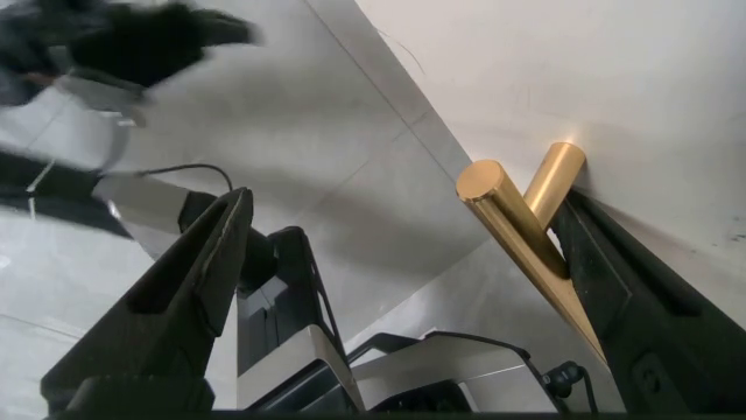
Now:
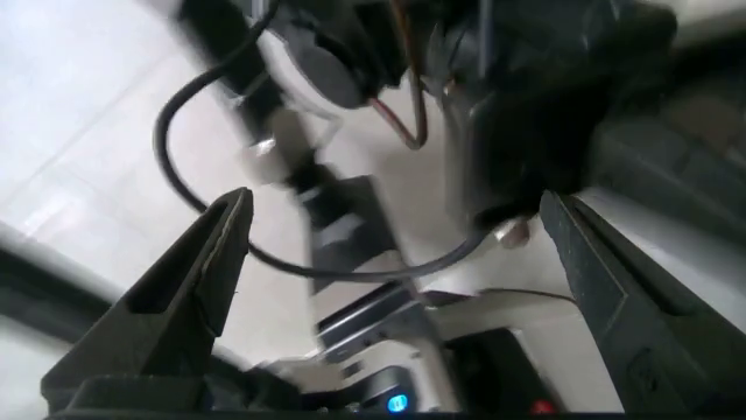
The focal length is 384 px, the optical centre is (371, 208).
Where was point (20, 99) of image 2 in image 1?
out of view
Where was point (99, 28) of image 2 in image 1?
out of view
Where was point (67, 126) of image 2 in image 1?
out of view
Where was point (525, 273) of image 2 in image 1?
[457, 318]
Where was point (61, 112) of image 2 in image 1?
out of view
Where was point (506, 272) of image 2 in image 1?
[441, 315]
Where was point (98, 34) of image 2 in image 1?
out of view
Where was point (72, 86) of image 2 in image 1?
out of view
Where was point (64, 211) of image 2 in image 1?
out of view
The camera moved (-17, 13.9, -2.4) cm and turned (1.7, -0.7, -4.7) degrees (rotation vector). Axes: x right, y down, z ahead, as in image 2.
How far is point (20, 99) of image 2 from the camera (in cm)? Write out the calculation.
Same point in image 1: out of view, so can't triangulate
Depth ≈ 55.0 cm
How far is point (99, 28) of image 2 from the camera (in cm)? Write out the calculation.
Same point in image 1: out of view, so can't triangulate
Depth ≈ 52.0 cm
